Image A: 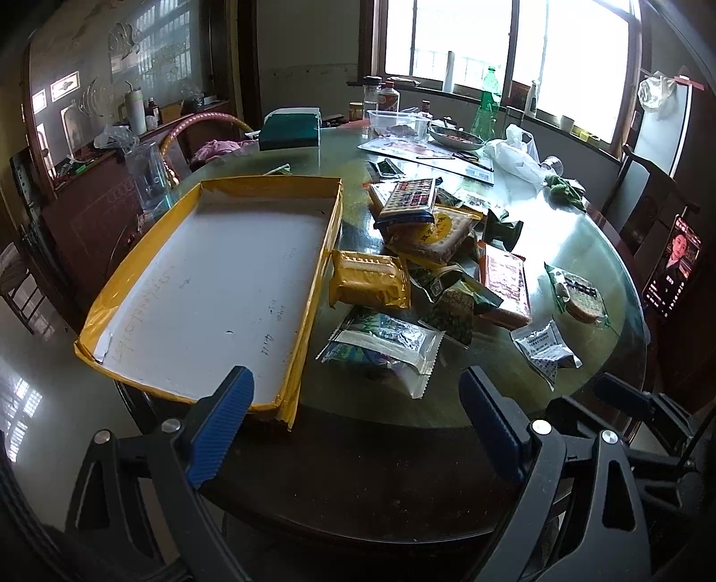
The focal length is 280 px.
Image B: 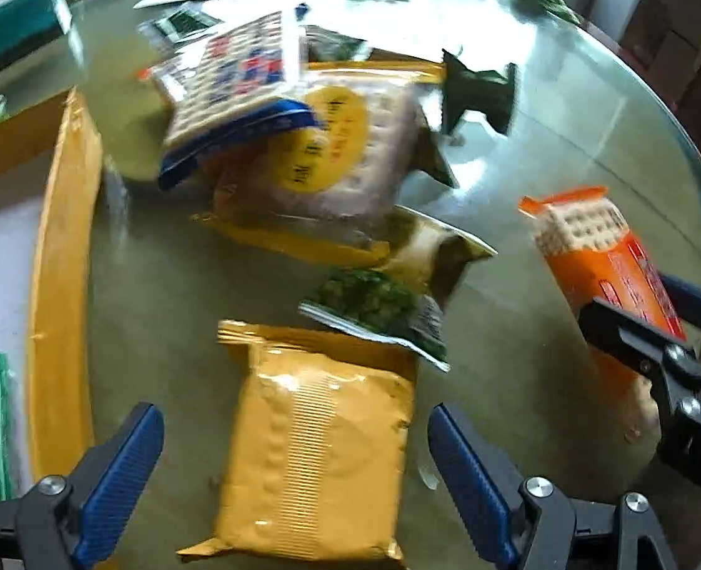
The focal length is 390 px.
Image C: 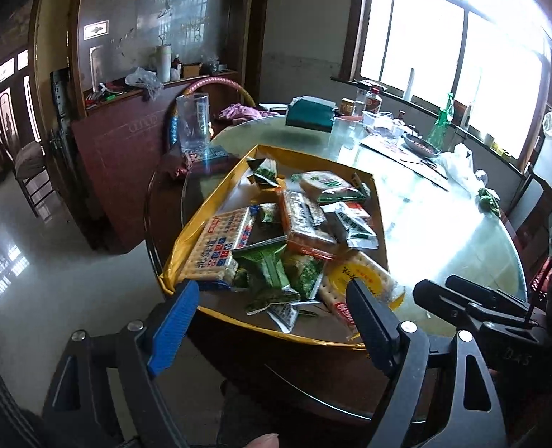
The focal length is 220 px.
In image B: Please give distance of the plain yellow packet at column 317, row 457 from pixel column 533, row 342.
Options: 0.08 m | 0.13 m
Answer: 0.13 m
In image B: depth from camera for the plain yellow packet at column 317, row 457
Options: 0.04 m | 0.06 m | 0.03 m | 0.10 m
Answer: 0.10 m
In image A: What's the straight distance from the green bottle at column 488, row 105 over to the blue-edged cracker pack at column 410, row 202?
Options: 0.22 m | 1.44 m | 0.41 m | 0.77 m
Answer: 0.77 m
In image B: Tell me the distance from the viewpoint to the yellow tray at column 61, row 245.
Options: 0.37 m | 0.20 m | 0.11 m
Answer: 0.11 m
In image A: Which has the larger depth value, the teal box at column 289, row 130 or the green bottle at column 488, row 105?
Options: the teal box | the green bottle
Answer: the green bottle
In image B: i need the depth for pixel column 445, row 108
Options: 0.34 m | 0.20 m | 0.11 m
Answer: 0.20 m
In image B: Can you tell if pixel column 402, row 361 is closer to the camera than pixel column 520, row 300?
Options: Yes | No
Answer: Yes
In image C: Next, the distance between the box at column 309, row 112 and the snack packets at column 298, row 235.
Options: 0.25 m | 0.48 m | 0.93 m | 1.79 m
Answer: 0.48 m
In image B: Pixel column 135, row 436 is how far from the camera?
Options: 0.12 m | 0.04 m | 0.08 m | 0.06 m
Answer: 0.08 m
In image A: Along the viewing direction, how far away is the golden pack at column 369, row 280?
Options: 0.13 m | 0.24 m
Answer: 0.24 m
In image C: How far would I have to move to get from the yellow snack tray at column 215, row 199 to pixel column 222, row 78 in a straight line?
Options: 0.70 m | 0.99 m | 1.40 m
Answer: 1.40 m
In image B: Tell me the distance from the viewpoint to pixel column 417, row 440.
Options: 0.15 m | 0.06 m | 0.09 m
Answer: 0.15 m
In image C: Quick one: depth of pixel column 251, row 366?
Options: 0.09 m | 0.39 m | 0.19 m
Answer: 0.19 m
